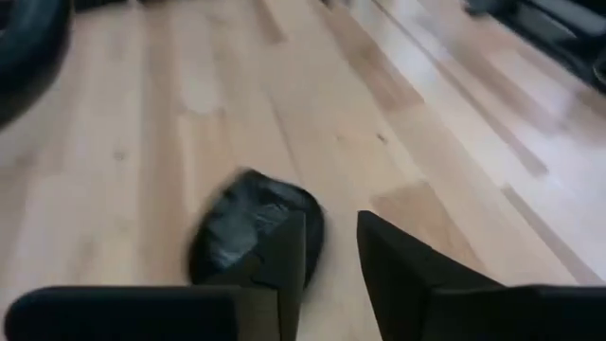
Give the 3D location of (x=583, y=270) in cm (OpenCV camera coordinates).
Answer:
(17.2, 6.0, 18.8)

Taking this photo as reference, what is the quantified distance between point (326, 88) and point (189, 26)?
228mm

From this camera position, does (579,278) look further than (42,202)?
No

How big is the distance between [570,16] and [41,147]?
0.569m

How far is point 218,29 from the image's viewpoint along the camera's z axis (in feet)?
1.299

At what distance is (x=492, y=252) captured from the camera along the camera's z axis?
0.652 ft

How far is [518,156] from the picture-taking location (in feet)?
0.789

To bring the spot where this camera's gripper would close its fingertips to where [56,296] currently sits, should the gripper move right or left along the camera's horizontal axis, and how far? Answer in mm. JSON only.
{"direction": "left", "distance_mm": 39}

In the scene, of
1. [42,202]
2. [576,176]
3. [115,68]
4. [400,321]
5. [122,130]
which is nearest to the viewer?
[400,321]

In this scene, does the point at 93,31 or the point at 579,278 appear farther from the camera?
the point at 93,31

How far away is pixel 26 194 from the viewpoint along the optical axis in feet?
0.859

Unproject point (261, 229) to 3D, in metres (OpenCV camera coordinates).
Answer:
(-0.028, 0.036, 0.199)

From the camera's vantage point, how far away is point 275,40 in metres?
0.369

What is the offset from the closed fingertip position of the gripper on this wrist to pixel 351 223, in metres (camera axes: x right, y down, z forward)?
(0.023, 0.016, 0.111)

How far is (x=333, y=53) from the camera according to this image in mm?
343

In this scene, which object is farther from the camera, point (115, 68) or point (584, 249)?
point (115, 68)

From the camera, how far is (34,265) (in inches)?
8.77

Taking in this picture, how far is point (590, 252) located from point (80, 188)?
1.256 ft

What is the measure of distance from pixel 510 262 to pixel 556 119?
0.147 metres

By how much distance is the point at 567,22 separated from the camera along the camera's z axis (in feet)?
1.093

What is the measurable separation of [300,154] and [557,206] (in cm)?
19.1

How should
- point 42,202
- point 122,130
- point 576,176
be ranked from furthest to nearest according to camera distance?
point 122,130 → point 42,202 → point 576,176

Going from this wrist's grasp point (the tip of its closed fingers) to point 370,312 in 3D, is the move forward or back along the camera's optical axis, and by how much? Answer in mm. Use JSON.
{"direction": "forward", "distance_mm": 75}

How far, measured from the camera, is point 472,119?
0.267m

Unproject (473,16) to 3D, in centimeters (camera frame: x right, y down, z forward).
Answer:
(20.0, -18.6, 36.0)

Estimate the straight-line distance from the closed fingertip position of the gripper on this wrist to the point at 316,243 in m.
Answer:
0.090

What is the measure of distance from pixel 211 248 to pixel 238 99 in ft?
0.555
